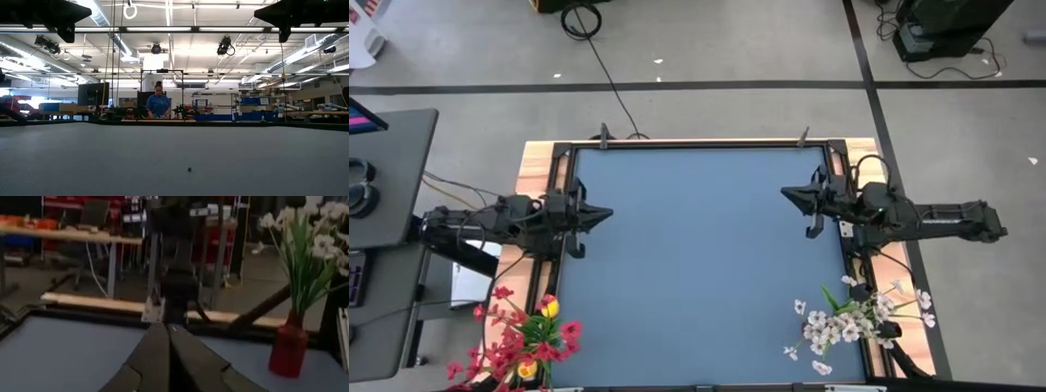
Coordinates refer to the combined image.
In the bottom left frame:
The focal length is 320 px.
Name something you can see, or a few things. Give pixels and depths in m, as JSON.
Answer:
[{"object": "white flowers", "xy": [321, 245], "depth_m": 0.519}, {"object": "red vase", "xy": [287, 351], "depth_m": 0.643}]

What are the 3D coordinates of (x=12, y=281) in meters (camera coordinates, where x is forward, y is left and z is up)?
(3.599, 1.903, 0.149)

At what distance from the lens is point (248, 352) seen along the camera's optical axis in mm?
734

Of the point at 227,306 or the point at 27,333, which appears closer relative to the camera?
the point at 27,333

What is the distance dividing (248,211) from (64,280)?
2.697 metres

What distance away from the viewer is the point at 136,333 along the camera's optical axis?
2.502 feet

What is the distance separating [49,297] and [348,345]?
0.755m

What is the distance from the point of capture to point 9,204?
3941 millimetres

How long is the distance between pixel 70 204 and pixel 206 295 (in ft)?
6.713

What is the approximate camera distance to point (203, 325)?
0.817m

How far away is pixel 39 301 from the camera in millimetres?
851

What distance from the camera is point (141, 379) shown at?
0.067 meters

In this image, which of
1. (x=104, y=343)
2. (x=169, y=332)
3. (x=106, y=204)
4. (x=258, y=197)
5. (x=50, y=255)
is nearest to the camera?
(x=169, y=332)

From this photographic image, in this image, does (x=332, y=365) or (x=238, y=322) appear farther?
(x=238, y=322)

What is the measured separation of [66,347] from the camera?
65.7 cm

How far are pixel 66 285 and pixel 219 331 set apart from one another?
126.48 inches

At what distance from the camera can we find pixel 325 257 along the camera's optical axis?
0.528 meters

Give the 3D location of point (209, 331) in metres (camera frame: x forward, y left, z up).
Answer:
(0.797, -0.082, -0.091)
